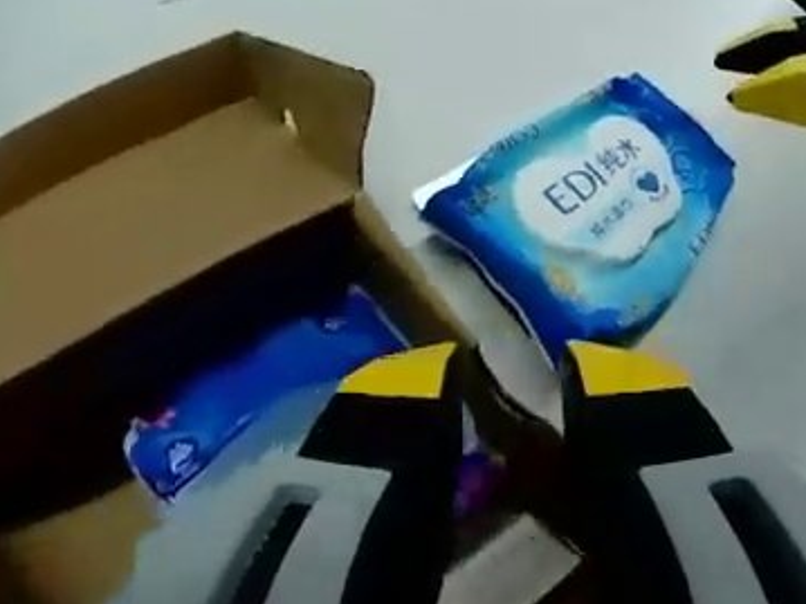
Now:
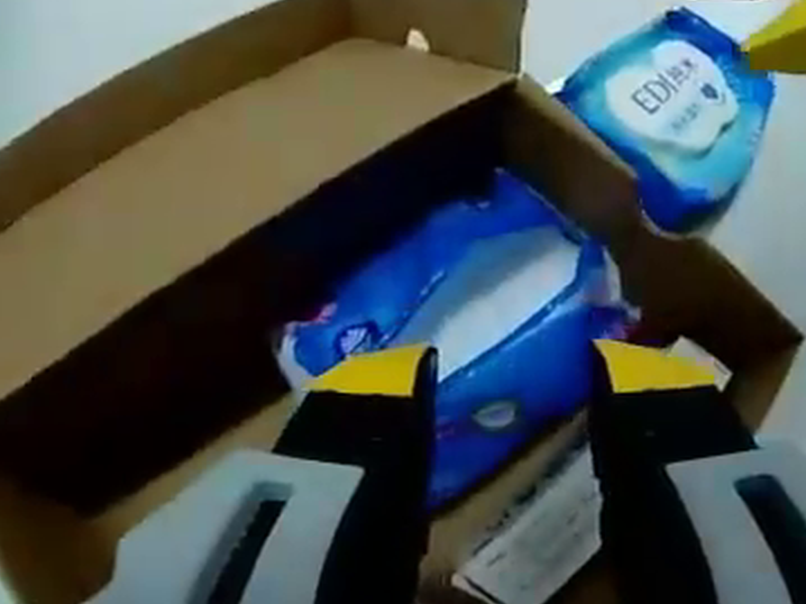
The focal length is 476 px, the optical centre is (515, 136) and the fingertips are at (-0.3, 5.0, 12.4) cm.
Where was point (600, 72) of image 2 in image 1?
[511, 160]
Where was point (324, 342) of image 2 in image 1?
[157, 448]
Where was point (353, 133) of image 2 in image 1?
[211, 231]
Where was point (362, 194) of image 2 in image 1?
[214, 297]
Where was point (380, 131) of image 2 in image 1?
[231, 236]
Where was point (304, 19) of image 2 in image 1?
[200, 75]
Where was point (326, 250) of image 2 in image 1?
[178, 348]
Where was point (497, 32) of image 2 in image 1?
[345, 136]
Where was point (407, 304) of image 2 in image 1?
[220, 436]
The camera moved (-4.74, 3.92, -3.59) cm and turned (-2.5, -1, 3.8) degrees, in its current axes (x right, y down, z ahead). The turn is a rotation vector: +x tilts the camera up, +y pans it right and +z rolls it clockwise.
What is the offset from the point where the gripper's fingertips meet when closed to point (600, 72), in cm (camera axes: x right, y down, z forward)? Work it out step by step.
Match in image 1: (511, 160)
Lens distortion: small
Corrected for the turn = (511, 160) rotated by (2.5, 1, -3.8) degrees = (520, 139)
Shift in x = 520 - 600 = -80 px
Pixels from centre = 520 - 515 = 5 px
Depth = (focal length * move right - pixels from centre * move ahead) / shift = (476 * (-4.74) - 5 * (-3.59)) / (-80) = (-2256.24 - (-17.95)) / (-80) = -2238.29 / (-80) = 28.0 cm
Right of the camera = (x - centre x) * depth / focal length = (600 - 515) * 28.0 / 476 = 5.0 cm
Down from the camera = (y - centre y) * depth / focal length = (72 - 136) * 28.0 / 476 = -3.8 cm
Offset = (right, down, depth) - fingertips = (5.0, -3.8, 28.0) - (-0.3, 5.0, 12.4) = (5.3, -8.8, 15.6) cm
If I closed now, would that point be between the fingertips? no
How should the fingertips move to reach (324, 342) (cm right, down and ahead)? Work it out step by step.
Match in image 1: (157, 448)
Lens distortion: too large to triangulate
Depth by eye: about 14.2 cm
Right of the camera: about -6.5 cm
Down from the camera: about 7.0 cm
Offset = (right, down, depth) - fingertips = (-6.5, 7.0, 14.2) - (-0.3, 5.0, 12.4) = (-6.2, 2.0, 1.8) cm
If I closed now, would that point be between the fingertips? no
